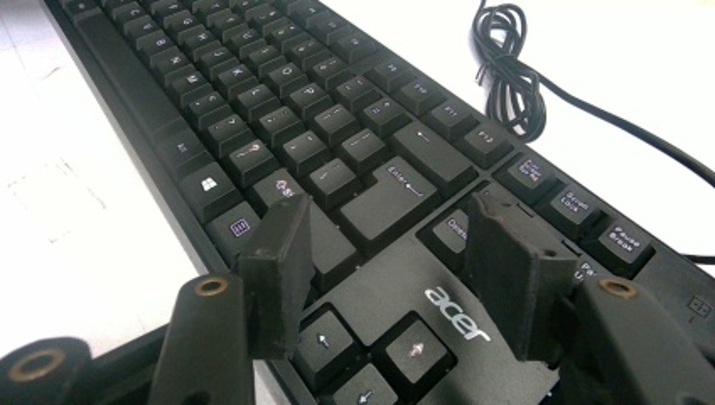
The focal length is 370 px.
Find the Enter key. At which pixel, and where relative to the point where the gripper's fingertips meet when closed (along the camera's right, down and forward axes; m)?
[395, 198], offset (0.005, -0.008, 0.020)

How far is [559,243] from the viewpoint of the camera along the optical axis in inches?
2.83

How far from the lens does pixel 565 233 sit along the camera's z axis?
0.128 metres

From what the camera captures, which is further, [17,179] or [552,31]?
[552,31]

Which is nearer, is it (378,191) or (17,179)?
(378,191)

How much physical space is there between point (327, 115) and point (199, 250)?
74 mm

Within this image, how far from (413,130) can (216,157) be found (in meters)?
0.082

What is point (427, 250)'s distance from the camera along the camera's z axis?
12.5 cm

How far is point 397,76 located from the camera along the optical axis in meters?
0.169

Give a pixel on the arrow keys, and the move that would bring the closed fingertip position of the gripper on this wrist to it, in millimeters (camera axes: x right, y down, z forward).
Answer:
(413, 353), offset (7, 37, -8)

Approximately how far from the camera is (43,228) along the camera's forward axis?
0.147m

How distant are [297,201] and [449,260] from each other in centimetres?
5.8

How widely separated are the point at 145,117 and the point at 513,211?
154 mm

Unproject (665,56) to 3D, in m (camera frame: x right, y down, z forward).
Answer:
(0.191, -0.090, 0.226)

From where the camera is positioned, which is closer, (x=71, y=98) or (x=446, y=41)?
(x=71, y=98)

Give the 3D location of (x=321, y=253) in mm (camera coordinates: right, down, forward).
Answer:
(-12, 17, 121)

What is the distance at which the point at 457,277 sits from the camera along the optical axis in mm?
120

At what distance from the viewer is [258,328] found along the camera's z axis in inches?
2.83

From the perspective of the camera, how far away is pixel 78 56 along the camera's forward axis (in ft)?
0.631
